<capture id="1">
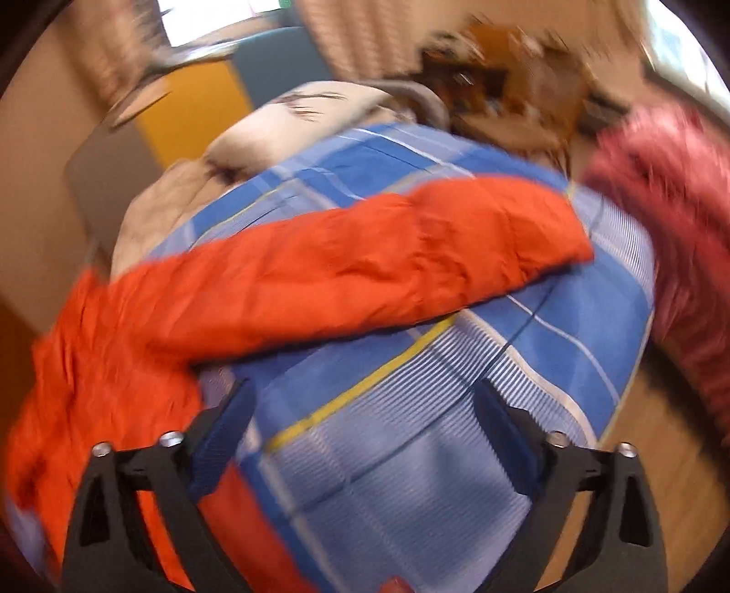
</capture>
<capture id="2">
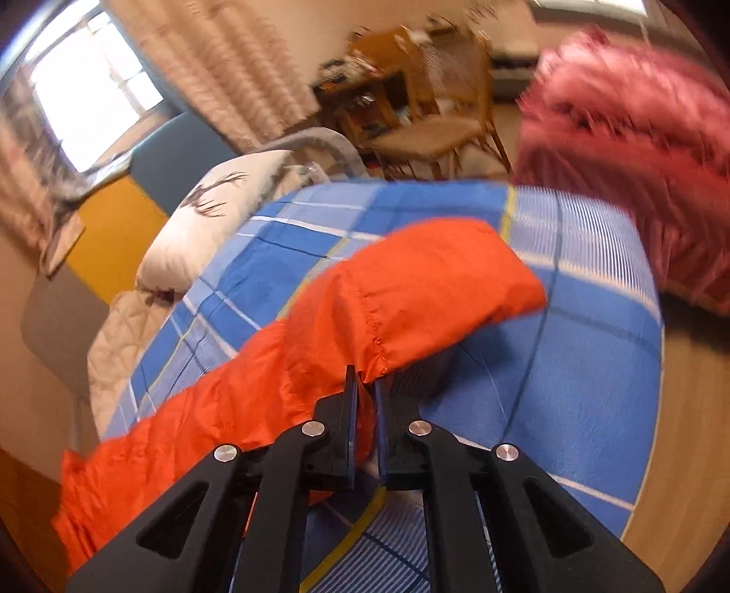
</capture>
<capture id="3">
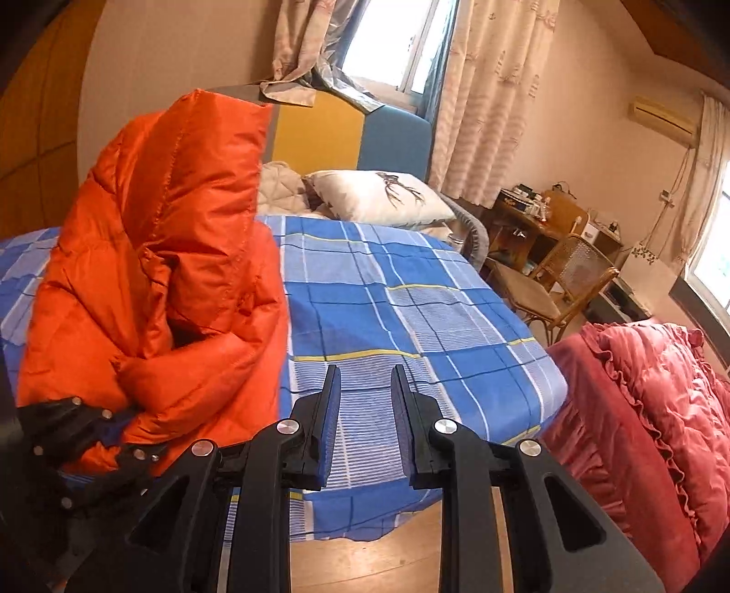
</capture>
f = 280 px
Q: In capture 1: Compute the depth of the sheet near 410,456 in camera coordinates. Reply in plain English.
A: About 133 mm from the camera.
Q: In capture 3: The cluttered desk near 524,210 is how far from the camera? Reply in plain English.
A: Roughly 1451 mm from the viewpoint.
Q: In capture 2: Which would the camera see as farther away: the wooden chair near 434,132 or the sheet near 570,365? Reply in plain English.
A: Looks like the wooden chair.
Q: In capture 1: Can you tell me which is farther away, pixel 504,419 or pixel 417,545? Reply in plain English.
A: My answer is pixel 417,545.
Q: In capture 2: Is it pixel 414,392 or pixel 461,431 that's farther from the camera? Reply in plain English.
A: I'd go with pixel 414,392.
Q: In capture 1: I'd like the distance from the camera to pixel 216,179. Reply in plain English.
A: Maybe 679 mm.
